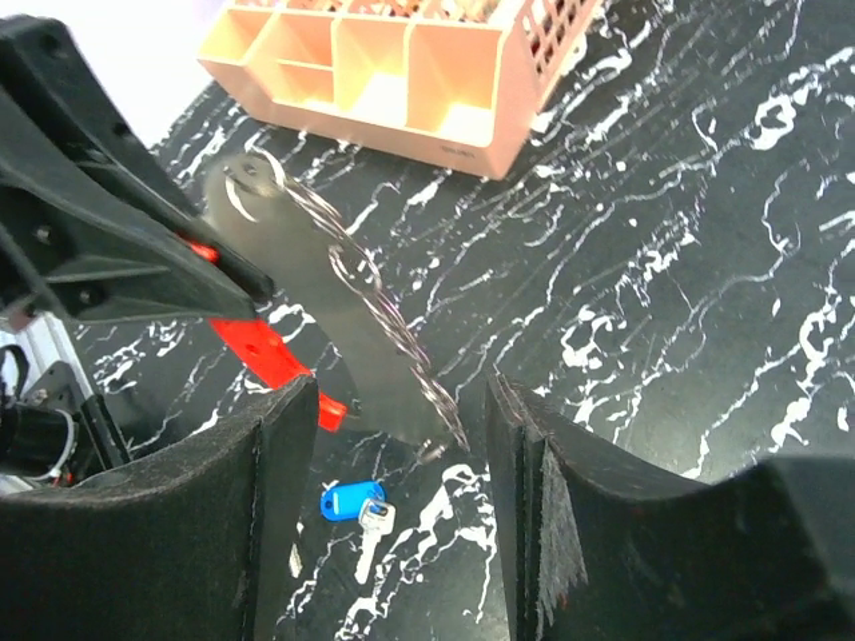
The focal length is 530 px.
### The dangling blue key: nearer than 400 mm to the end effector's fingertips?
yes

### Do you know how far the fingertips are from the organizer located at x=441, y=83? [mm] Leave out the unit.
359

